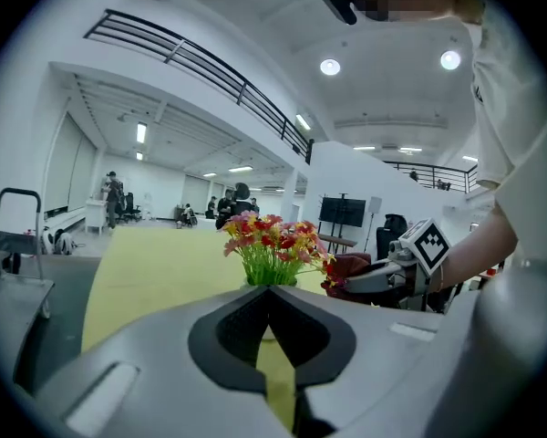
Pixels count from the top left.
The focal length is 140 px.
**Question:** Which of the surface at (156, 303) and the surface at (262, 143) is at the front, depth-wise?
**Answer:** Comparing the surface at (156, 303) with the surface at (262, 143), the nearer to the camera is the surface at (156, 303).

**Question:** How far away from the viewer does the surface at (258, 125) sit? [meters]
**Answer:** Relative to the camera, the surface at (258, 125) sits at a depth of 2.51 m.

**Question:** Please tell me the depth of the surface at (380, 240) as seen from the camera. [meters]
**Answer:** Measured from the camera, the surface at (380, 240) is 1.39 m away.

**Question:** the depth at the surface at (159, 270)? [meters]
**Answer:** The camera sees the surface at (159, 270) at a depth of 0.28 m.

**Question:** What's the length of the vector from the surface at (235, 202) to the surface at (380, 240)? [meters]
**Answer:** The distance separating the surface at (235, 202) and the surface at (380, 240) is roughly 1.71 m.

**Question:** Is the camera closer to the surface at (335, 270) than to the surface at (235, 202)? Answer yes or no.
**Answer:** yes

